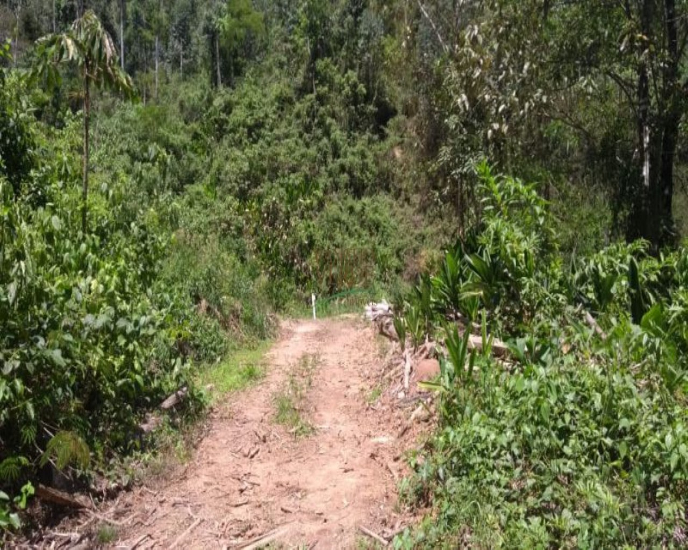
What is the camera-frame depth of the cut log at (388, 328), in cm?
789.1
